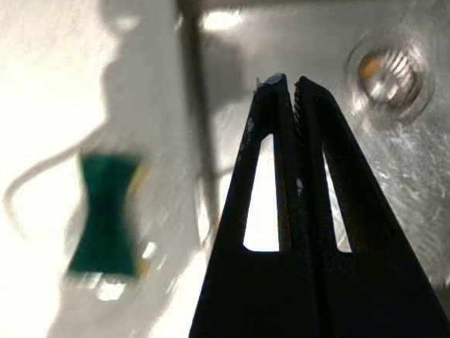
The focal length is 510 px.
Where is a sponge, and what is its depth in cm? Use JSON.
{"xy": [104, 249], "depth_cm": 39.1}
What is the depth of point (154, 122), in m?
0.410
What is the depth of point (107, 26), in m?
0.419
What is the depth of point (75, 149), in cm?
40.2
